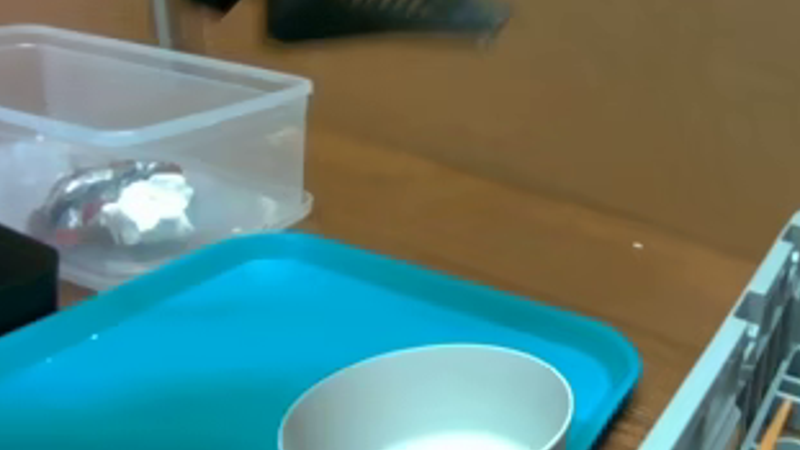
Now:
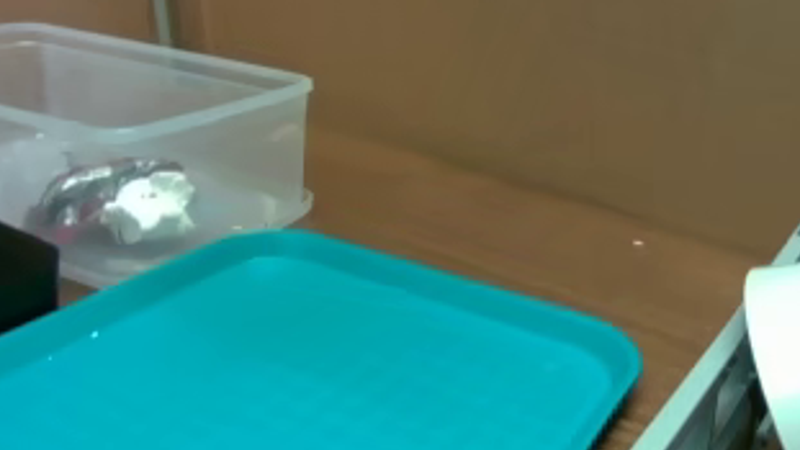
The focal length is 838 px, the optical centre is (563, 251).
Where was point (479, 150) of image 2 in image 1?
[479, 152]
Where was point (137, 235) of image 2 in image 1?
[136, 237]
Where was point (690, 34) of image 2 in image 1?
[689, 37]
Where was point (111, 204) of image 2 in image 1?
[111, 206]
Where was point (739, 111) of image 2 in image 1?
[738, 114]
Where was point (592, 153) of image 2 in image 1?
[591, 155]
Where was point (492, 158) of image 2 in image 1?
[491, 159]
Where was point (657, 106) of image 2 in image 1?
[655, 109]
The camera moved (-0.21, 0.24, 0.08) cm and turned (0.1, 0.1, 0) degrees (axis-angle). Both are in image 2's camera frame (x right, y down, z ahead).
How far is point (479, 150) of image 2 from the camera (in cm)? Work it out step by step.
Same point in image 1: (479, 152)
Lens distortion: small
Corrected for the turn = (479, 152) rotated by (-0.1, -0.1, 0) degrees = (478, 153)
Shift in y = 153 − 150 = 3 px, too small to triangulate
Estimated depth ≈ 77.6 cm
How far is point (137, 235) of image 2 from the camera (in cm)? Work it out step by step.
Same point in image 1: (136, 237)
Lens distortion: small
Corrected for the turn = (136, 237) rotated by (-0.1, -0.1, 0) degrees = (134, 238)
Shift in x = 134 − 137 = -3 px, too small to triangulate
Estimated depth ≈ 51.9 cm
